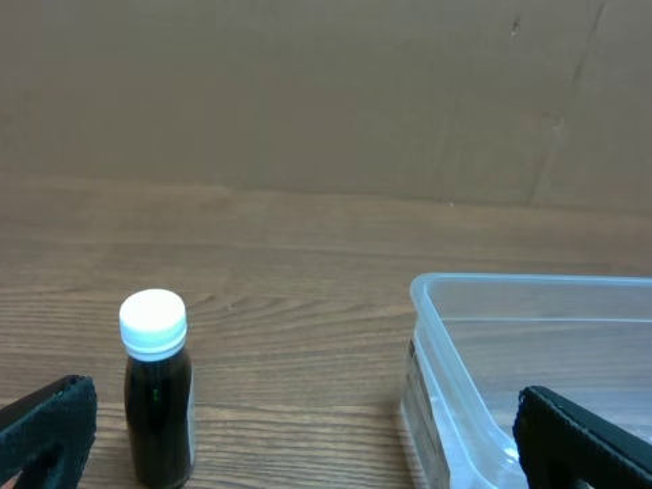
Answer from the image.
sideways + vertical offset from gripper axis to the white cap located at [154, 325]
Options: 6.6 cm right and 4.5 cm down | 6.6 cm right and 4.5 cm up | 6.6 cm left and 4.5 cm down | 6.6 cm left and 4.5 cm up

6.6 cm left and 4.5 cm down

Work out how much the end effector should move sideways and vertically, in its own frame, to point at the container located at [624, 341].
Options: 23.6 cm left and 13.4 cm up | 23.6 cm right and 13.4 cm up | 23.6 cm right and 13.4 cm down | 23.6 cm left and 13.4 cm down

23.6 cm right and 13.4 cm down

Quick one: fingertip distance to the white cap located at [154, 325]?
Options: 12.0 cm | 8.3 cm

12.0 cm

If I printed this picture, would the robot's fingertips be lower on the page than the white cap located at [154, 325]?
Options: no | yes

yes

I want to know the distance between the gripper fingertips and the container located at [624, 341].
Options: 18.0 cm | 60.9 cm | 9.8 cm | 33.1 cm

33.1 cm

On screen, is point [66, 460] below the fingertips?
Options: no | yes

yes

